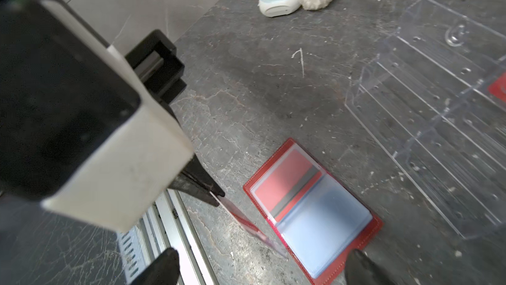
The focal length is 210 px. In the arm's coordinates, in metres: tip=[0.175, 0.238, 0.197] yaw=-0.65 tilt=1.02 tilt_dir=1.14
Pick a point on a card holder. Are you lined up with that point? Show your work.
Card holder: pixel (322, 223)
Going straight down, the gripper lands at: (312, 260)
Error right in the image ≈ 0.016 m
Error up in the image ≈ 0.037 m
Image right, in the arm's axes = (cos(yaw), sin(yaw)) = (cos(-0.65), sin(-0.65)) = (0.796, -0.605)
Image up, in the arm's axes = (-sin(yaw), cos(yaw)) = (0.605, 0.796)
Move = error right × image right + error up × image up = 0.016 × (0.796, -0.605) + 0.037 × (0.605, 0.796) = (0.035, 0.020) m
Target = tip + move = (0.175, 0.238) + (0.035, 0.020) = (0.210, 0.258) m
Length of the move = √(0.035² + 0.020²) = 0.040 m
Lined up (within 0.02 m)? 0.040 ≥ 0.02, so no
